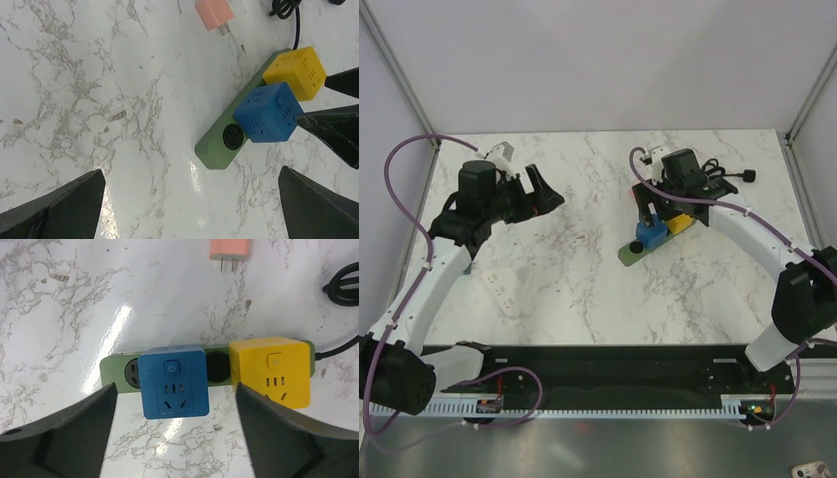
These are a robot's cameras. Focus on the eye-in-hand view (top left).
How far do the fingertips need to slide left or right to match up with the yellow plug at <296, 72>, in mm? right 143
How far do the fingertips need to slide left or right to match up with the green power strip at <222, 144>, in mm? right 41
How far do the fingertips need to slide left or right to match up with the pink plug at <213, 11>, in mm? right 30
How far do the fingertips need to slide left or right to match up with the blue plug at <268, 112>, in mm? right 95
